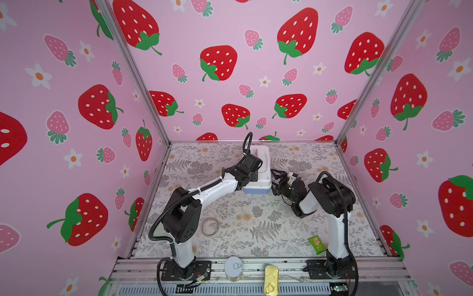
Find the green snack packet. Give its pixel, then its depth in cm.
(318, 247), 80.1 cm
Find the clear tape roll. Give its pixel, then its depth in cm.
(210, 226), 88.2 cm
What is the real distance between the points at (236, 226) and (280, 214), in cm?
22.9
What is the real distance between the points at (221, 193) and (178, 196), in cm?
14.2
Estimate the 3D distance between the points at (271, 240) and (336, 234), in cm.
31.5
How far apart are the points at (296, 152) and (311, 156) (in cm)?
9.5
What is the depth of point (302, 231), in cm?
85.9
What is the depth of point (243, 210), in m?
0.931
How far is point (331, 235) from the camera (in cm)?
64.0
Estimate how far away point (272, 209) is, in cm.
93.4
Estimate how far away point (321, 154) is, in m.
1.177
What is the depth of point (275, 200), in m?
0.964
